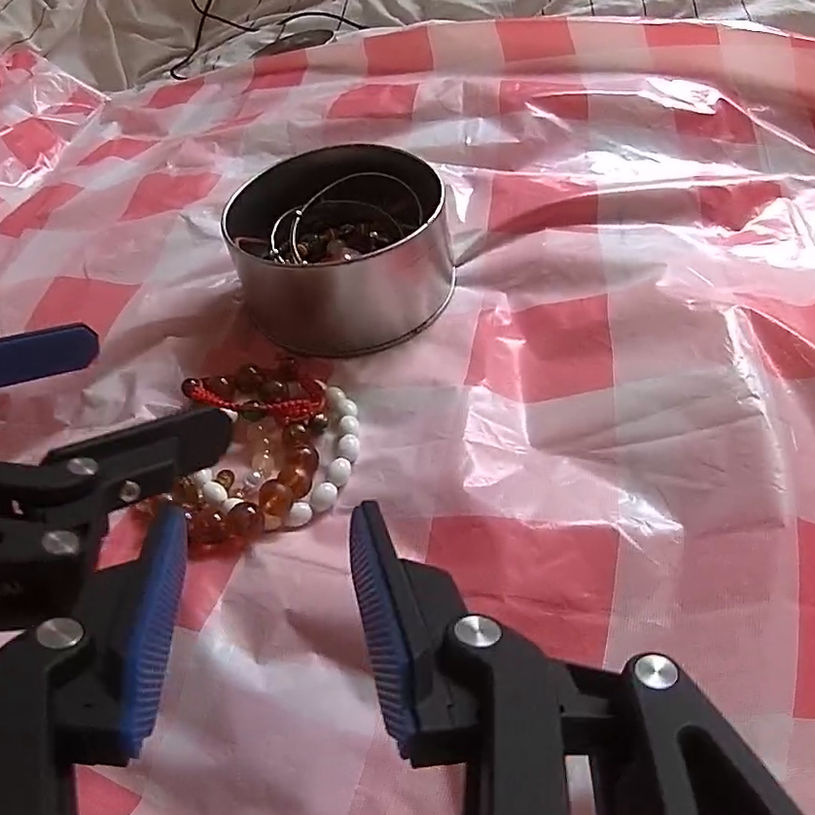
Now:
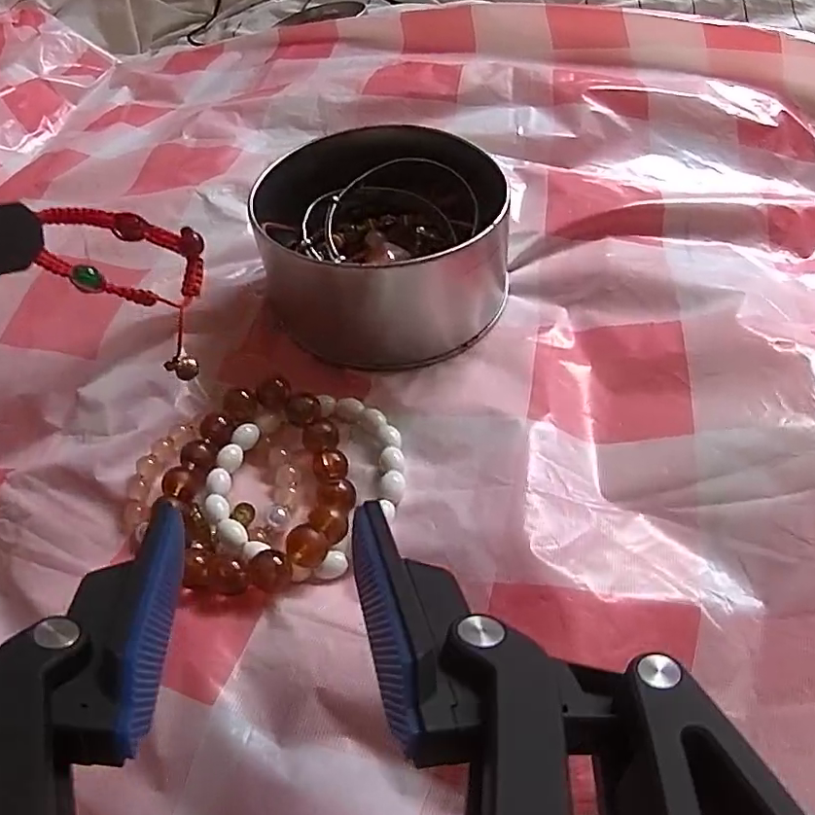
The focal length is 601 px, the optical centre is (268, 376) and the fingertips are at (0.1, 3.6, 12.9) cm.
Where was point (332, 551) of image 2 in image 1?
[298, 502]
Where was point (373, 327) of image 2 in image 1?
[333, 320]
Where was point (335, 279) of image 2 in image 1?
[297, 281]
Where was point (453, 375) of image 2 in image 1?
[404, 356]
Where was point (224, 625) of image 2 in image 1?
[209, 568]
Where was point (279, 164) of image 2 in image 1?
[249, 185]
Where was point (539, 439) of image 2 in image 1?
[475, 401]
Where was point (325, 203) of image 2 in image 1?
[290, 217]
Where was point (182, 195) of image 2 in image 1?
[167, 219]
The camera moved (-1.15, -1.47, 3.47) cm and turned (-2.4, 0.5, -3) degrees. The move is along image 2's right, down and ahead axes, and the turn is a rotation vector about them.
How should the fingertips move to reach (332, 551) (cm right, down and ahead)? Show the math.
In image 1: (298, 502)
Lens distortion: small
Corrected for the turn = (298, 502) rotated by (2.4, -0.5, 3) degrees = (287, 477)
Disparity in y = 477 - 551 = -74 px
Pixels from centre = 477 - 376 = 101 px
Depth = (focal length * move down - pixels from centre * move ahead) / disparity = (601 * (-1.47) - 101 * 3.47) / (-74) = (-883.47 - 350.47) / (-74) = -1233.94 / (-74) = 16.7 cm
Right of the camera ≈ 1.8 cm
Down from the camera ≈ 5.0 cm
Offset = (right, down, depth) - fingertips = (1.8, 5.0, 16.7) - (0.1, 3.6, 12.9) = (1.7, 1.4, 3.8) cm
Between the fingers? no
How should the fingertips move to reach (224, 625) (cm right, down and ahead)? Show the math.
In image 1: (209, 568)
Lens distortion: too large to triangulate
Depth ≈ 15.2 cm
Right of the camera ≈ -1.2 cm
Down from the camera ≈ 6.7 cm
Offset = (right, down, depth) - fingertips = (-1.2, 6.7, 15.2) - (0.1, 3.6, 12.9) = (-1.3, 3.1, 2.3) cm
Between the fingers? no
